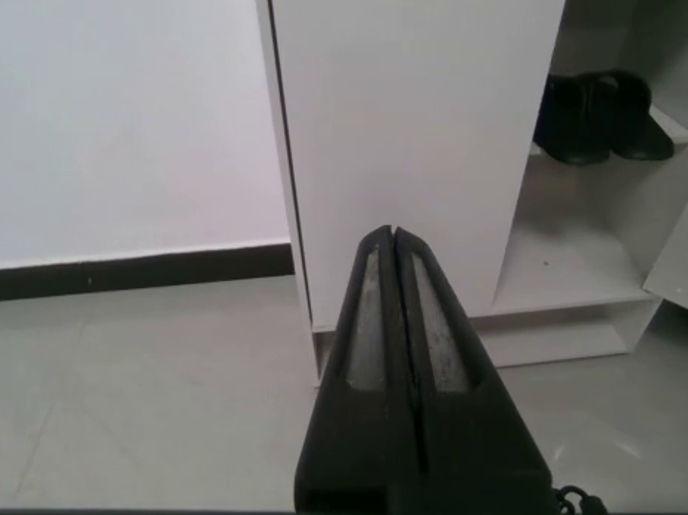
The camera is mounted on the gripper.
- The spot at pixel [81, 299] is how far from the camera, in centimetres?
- 74.0 cm
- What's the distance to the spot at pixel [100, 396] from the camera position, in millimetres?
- 624 mm
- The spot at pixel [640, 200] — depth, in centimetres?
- 57.4 cm
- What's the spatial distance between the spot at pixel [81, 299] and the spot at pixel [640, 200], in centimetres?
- 79.7 cm
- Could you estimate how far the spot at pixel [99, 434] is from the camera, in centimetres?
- 58.8 cm
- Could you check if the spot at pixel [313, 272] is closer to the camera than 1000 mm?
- Yes
